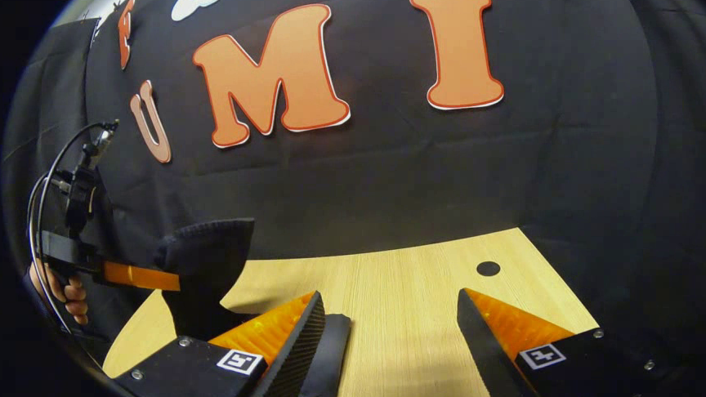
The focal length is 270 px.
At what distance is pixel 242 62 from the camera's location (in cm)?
43.7

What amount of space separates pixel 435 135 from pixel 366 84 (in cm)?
18.4

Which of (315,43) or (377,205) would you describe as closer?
(315,43)

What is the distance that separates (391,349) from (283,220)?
1.411 feet

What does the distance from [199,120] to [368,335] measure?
0.63 meters

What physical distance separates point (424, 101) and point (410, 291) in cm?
45.3

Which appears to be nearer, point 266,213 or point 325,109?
point 325,109

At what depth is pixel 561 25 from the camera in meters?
0.30

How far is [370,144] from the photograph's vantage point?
0.53m

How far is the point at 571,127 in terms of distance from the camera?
436mm

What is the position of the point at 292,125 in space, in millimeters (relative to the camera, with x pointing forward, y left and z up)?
(511, 128, 168)

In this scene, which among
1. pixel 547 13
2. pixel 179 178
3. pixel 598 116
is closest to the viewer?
pixel 547 13

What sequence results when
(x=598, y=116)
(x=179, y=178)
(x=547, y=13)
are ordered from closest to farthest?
(x=547, y=13) < (x=598, y=116) < (x=179, y=178)

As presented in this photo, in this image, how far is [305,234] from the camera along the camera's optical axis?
67.7cm

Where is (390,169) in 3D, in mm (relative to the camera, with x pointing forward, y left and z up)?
(559, -82, 71)

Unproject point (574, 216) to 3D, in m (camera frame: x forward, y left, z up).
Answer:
(0.572, -0.648, -0.073)

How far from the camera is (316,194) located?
609mm

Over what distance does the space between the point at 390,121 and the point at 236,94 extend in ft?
1.09

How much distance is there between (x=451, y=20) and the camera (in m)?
0.36

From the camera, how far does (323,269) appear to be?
25.98 inches

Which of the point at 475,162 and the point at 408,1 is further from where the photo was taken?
the point at 475,162

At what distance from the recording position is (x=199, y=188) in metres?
0.62

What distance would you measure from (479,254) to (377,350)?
364 millimetres
